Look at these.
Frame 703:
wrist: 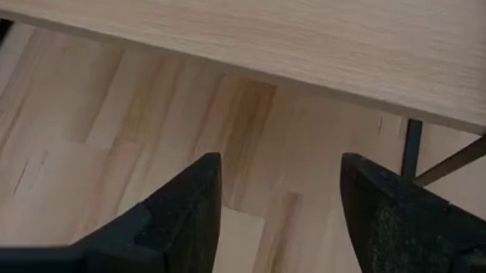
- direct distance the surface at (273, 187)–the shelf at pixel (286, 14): 16.0 cm.
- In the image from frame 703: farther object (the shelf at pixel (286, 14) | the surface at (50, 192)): The surface at (50, 192).
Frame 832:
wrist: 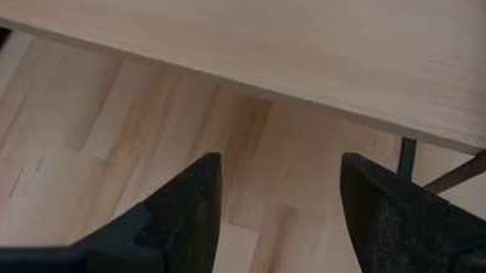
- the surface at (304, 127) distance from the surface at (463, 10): 16.4 cm.
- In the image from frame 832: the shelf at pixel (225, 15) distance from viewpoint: 21.3 cm.
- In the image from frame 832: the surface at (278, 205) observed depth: 32.7 cm.
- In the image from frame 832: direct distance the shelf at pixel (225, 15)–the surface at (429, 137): 12.0 cm.
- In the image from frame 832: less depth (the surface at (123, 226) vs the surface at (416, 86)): The surface at (123, 226).
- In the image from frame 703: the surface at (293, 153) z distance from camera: 33.4 cm.
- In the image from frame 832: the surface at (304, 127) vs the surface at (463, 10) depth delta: 13.7 cm.
